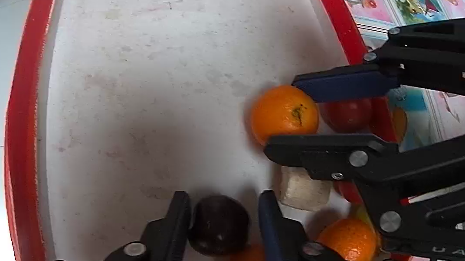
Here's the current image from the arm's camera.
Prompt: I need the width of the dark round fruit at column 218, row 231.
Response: I'd put it at 2.3 centimeters.

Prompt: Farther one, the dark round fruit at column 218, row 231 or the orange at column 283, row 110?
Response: The orange, it's more distant.

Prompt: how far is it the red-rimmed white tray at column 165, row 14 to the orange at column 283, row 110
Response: I'd say 9.8 centimeters.

